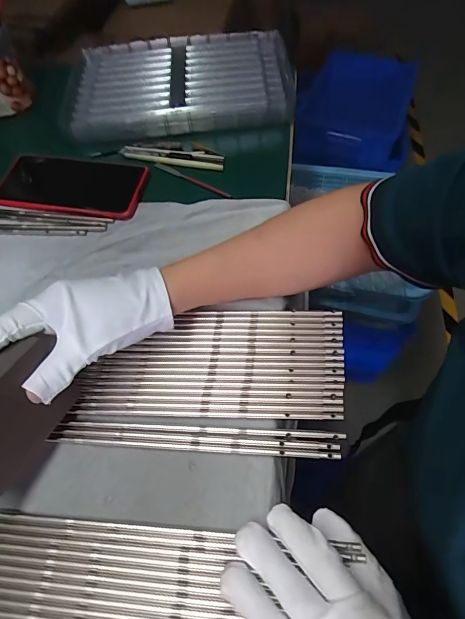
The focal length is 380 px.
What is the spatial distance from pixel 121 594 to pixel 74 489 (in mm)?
76

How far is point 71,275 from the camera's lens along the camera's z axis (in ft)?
1.21

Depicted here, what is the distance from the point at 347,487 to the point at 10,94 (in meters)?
0.58

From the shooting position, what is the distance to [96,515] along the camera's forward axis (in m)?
0.27

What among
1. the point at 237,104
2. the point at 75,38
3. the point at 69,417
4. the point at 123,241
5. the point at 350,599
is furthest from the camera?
the point at 75,38

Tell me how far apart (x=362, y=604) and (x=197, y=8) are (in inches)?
47.40

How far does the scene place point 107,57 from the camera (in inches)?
19.78

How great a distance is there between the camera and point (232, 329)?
330 millimetres

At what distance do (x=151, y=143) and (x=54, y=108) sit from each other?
0.459 ft

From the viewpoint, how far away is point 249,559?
0.775 ft

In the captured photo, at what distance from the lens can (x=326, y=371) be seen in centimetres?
30.6

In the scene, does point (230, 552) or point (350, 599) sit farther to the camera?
point (230, 552)

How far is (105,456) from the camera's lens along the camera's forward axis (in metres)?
0.29

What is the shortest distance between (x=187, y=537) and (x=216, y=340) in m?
0.15

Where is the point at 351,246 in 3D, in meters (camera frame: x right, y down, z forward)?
(0.102, -0.054, 0.322)

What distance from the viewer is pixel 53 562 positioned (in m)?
0.25

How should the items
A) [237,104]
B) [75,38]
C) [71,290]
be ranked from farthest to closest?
[75,38], [237,104], [71,290]

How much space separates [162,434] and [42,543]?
0.10 metres

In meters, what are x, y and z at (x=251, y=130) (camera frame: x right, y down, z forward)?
(0.023, -0.216, 0.455)

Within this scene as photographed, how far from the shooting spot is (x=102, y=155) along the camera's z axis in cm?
45.3

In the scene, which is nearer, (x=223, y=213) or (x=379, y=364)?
(x=223, y=213)

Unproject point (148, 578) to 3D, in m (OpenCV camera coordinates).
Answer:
(-0.055, 0.177, 0.248)

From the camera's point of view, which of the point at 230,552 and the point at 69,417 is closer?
the point at 230,552
